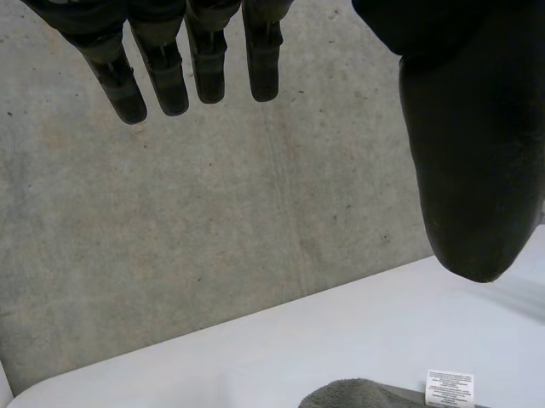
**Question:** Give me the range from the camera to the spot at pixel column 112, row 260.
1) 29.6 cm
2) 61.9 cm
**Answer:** 2

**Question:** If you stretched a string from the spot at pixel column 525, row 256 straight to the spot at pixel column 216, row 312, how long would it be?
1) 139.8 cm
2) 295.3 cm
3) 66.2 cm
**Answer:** 3

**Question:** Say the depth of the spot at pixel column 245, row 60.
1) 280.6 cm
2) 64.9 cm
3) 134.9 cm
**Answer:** 2

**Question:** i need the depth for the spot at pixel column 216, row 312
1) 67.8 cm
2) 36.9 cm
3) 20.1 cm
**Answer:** 1

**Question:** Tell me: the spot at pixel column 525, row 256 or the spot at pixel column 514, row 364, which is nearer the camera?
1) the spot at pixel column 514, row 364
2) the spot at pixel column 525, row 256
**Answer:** 1

